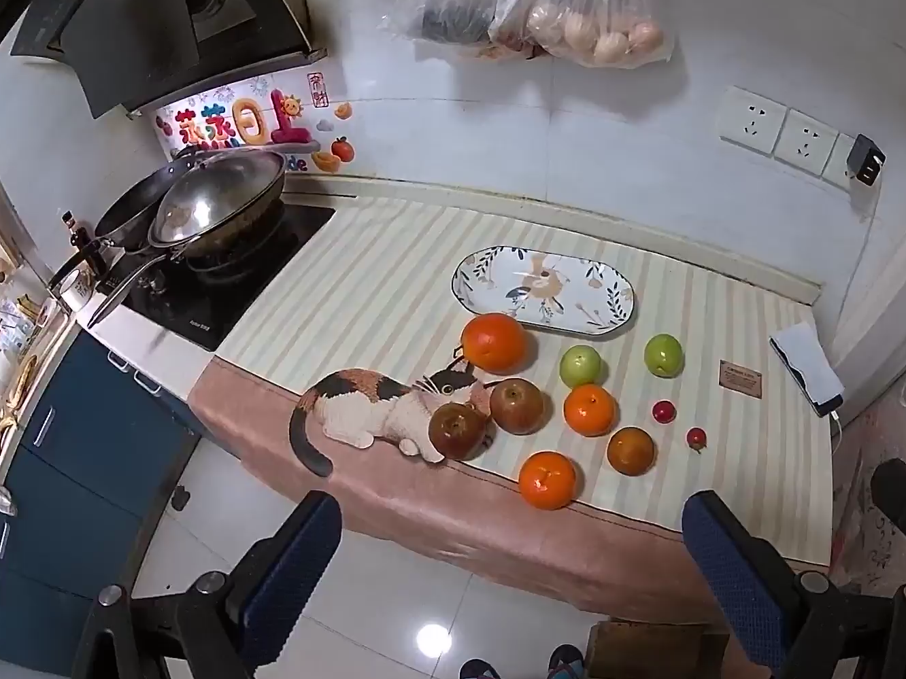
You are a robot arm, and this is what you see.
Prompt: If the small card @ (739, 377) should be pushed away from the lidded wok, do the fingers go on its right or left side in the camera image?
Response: Left.

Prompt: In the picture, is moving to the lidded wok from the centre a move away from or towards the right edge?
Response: Away from.

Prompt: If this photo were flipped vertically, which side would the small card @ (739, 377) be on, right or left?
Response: Right.

